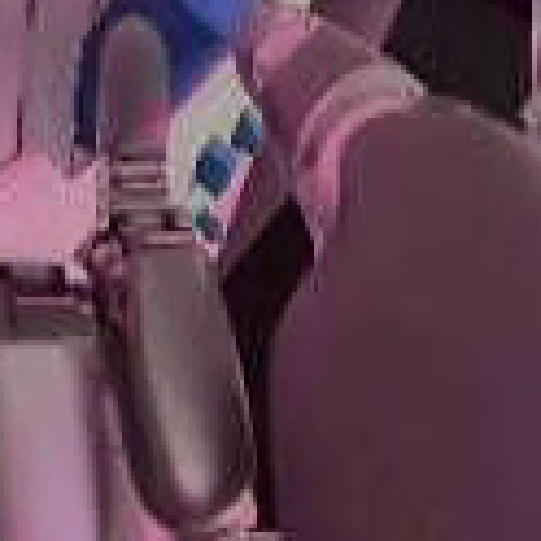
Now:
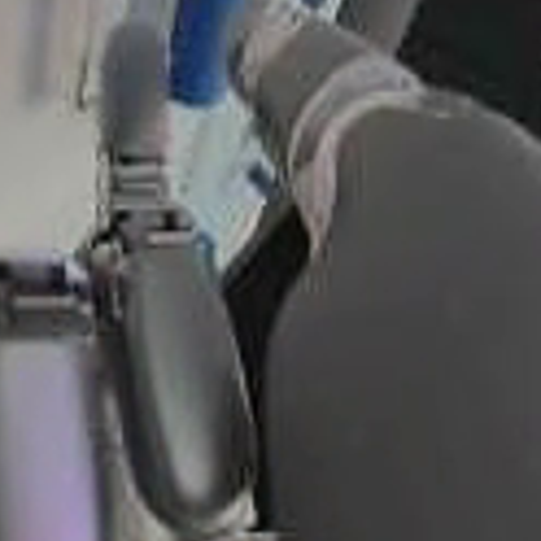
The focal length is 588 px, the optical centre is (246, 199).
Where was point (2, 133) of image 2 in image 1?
out of view
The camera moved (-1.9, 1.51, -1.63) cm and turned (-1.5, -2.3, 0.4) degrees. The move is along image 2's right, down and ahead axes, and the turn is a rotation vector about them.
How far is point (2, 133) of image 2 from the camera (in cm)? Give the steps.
Match in image 1: out of view, so can't triangulate
Depth ≈ 16.0 cm
